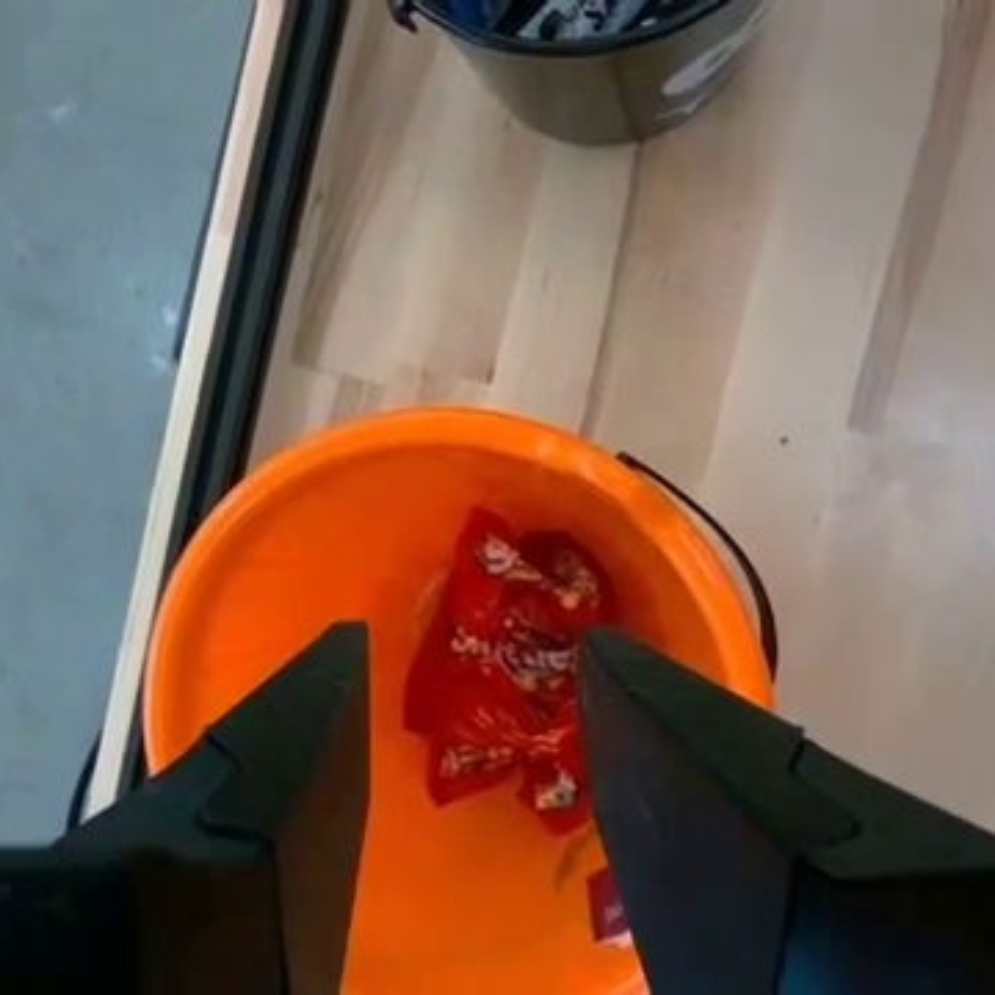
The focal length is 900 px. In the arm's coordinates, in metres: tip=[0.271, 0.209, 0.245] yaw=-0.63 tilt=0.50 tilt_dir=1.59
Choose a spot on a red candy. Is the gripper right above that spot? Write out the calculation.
Red candy: pixel (526, 595)
Going straight down, the gripper lands at: (616, 585)
Gap right in the image ≈ -0.031 m
Gap up in the image ≈ -0.003 m
Image right, in the arm's axes = (cos(yaw), sin(yaw)) = (cos(-0.63), sin(-0.63)) = (0.808, -0.589)
Image up, in the arm's axes = (-sin(yaw), cos(yaw)) = (0.589, 0.808)
Move = gap right · image right + gap up · image up = -0.031 · (0.808, -0.589) + (-0.003) · (0.589, 0.808) = (-0.027, 0.016) m
Goal = tip + move = (0.271, 0.209) + (-0.027, 0.016) = (0.244, 0.225) m
Length of the move = √((-0.027)² + 0.016²) = 0.031 m
Lined up (within 0.02 m)? 0.031 ≥ 0.02, so no
